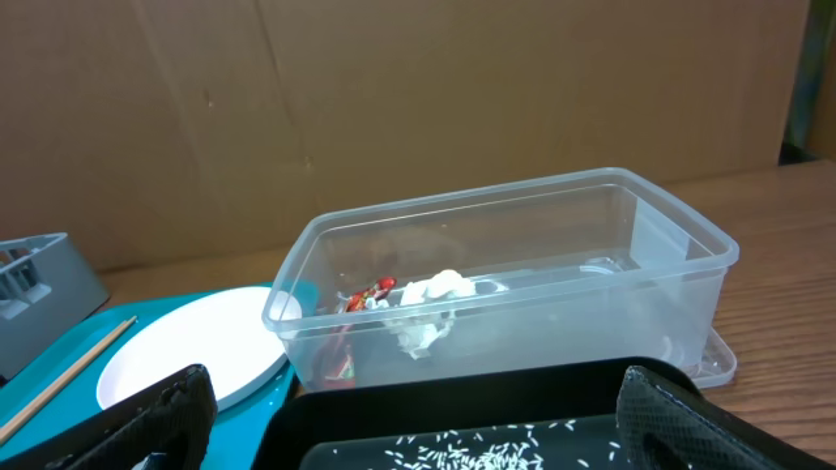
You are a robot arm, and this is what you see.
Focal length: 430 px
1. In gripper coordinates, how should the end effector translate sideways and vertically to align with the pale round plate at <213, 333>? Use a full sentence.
The in-plane displacement from the gripper axis to the pale round plate at <213, 333> amounts to 21.6 centimeters left and 21.3 centimeters down.
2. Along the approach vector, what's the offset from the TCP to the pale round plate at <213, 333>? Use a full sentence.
Depth-wise, along the approach, the pale round plate at <213, 333> lies in front of the fingers by 29.2 centimeters.
